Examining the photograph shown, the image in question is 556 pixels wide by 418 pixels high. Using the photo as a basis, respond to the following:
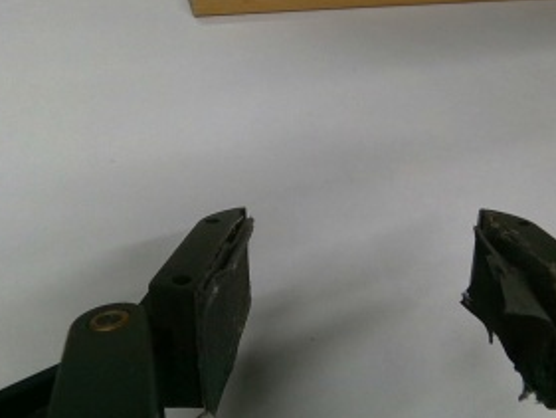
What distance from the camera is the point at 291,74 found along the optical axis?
0.166 m

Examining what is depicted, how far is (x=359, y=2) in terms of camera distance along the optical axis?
0.187 m

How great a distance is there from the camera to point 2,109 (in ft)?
0.464

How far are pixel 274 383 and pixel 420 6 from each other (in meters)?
0.177

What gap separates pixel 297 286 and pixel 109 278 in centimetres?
5.3

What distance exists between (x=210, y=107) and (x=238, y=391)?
93 mm

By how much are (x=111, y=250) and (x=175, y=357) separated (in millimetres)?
64

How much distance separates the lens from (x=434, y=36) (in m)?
0.190

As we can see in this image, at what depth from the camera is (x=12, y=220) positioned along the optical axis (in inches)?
4.99

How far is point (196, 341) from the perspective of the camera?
0.071 m

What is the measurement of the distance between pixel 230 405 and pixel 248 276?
0.133 ft

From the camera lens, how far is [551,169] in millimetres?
165

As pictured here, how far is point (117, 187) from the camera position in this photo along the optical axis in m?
0.136

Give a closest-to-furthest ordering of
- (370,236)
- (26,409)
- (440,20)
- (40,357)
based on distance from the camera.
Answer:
(26,409) < (40,357) < (370,236) < (440,20)

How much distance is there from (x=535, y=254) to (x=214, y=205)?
0.304 feet

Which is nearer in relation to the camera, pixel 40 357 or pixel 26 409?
pixel 26 409

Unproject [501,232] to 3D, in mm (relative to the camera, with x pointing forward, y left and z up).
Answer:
(85, -47, -5)

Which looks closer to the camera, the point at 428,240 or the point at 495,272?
the point at 495,272

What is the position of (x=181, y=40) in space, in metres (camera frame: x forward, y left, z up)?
(0.165, 0.035, 0.062)

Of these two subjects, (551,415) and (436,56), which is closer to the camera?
(551,415)

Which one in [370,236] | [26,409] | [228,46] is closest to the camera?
[26,409]

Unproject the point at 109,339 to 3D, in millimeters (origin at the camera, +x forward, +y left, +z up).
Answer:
(65, 24, -19)

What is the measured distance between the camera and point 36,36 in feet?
0.512
